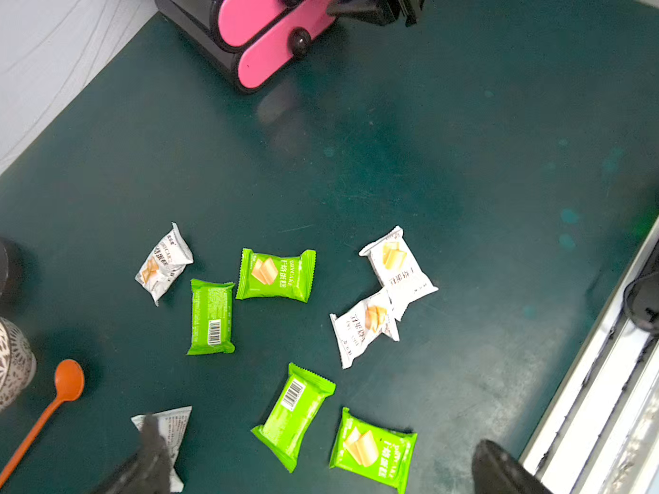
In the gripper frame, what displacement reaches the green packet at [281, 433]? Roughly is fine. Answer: 2 inches left, 7 inches down, 6 inches forward
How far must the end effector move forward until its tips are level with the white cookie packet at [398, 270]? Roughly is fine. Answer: 10 inches
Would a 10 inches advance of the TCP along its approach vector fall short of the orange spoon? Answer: No
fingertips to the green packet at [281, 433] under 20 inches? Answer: Yes
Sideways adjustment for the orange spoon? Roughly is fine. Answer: 11 inches left
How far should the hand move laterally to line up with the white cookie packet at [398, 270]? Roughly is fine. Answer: 3 inches right
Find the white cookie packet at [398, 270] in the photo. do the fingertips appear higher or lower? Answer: Lower
